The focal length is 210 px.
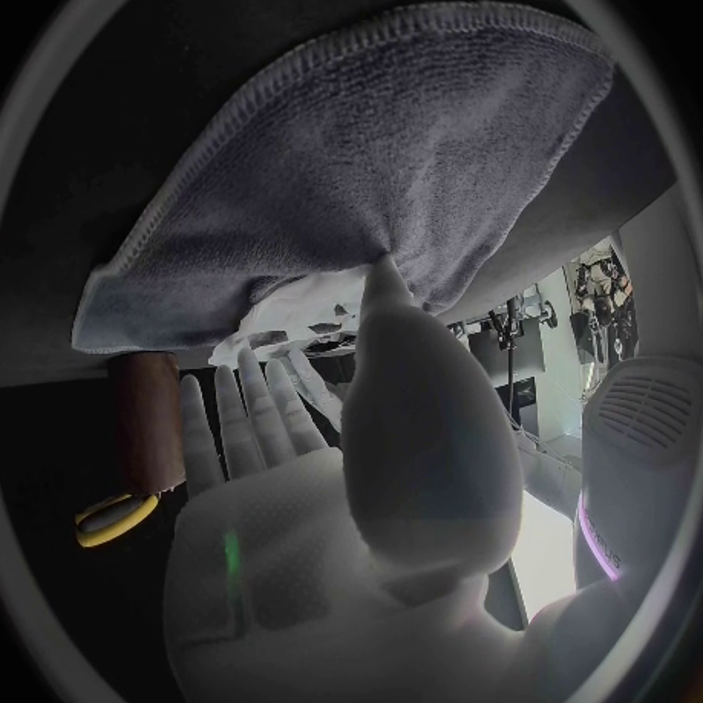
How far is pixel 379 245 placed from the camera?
102 millimetres

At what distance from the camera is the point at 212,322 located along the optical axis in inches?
5.52

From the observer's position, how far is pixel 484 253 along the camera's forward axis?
0.427ft

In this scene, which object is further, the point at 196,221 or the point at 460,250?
the point at 460,250

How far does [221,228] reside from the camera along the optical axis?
0.201 ft

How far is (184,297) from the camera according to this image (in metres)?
0.095

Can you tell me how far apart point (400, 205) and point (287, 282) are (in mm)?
75

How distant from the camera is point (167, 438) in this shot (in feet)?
0.495

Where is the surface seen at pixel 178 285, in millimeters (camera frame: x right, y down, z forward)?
(-90, -28, 82)

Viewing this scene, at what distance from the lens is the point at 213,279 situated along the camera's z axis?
90 millimetres

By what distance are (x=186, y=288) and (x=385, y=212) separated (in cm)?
10.6

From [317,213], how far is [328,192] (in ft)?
0.033

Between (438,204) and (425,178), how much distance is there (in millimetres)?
20

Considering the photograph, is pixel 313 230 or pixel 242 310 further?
pixel 242 310

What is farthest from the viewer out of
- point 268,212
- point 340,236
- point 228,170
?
point 340,236

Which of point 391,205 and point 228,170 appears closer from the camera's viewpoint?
point 228,170

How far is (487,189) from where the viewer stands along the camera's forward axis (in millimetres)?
71

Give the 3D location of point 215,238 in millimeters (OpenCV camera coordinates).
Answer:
(-51, -35, 63)

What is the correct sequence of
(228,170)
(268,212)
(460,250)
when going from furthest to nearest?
(460,250), (268,212), (228,170)

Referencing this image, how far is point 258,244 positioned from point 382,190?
0.052 metres

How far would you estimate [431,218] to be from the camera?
0.090m

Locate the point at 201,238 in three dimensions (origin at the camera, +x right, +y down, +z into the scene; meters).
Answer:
(-0.056, -0.034, 0.060)
